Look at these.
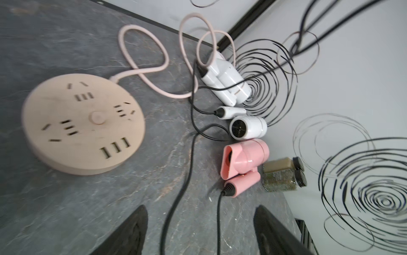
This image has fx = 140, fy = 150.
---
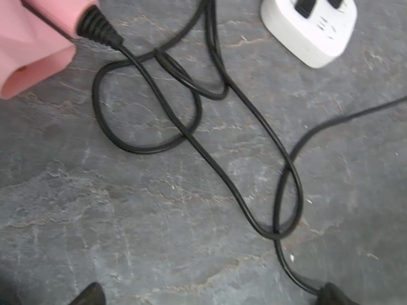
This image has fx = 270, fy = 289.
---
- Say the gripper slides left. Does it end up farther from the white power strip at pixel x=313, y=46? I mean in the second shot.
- yes
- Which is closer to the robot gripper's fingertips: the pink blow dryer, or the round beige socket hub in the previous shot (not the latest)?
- the round beige socket hub
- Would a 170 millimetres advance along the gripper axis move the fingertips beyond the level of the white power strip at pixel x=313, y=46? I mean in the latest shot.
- no
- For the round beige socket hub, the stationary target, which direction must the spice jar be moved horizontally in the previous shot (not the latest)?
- left
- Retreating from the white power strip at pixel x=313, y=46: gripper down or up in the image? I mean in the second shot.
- down
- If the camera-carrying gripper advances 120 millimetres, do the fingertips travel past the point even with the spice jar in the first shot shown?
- no
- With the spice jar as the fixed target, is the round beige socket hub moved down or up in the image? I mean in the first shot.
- down
